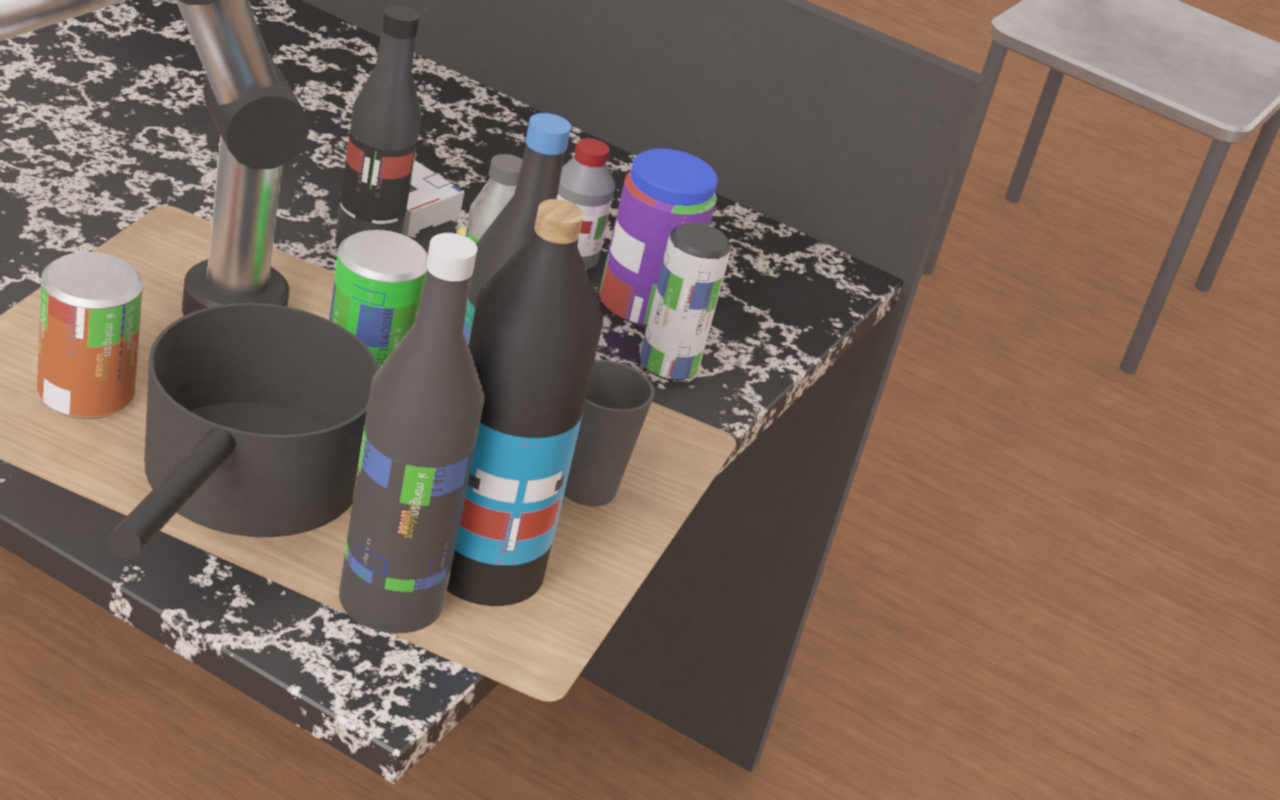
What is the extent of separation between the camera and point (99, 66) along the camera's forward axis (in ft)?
6.605

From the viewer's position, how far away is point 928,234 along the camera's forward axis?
6.428ft

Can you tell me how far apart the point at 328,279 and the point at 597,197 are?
255 mm

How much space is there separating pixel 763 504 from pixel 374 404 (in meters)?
0.917

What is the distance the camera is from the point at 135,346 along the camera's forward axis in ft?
5.087

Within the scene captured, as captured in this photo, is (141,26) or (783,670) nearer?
(141,26)

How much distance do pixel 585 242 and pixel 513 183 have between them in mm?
196

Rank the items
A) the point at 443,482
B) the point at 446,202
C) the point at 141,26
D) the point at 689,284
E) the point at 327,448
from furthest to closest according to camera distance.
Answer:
the point at 141,26, the point at 446,202, the point at 689,284, the point at 327,448, the point at 443,482

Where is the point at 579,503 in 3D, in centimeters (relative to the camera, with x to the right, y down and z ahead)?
(-4.8, 8.2, 159.7)

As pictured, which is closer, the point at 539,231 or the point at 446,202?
the point at 539,231

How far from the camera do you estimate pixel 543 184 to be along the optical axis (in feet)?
4.821

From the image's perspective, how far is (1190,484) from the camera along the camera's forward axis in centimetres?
307.2

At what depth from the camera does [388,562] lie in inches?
54.98

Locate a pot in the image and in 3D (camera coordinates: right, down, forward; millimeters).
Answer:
(252,393), at (-308, -5, 1607)

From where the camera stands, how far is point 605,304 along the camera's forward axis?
6.013 feet

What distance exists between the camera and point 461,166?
199.8cm

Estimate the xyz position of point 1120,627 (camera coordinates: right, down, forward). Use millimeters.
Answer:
(652, 309, 2749)

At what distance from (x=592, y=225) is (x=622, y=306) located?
92mm
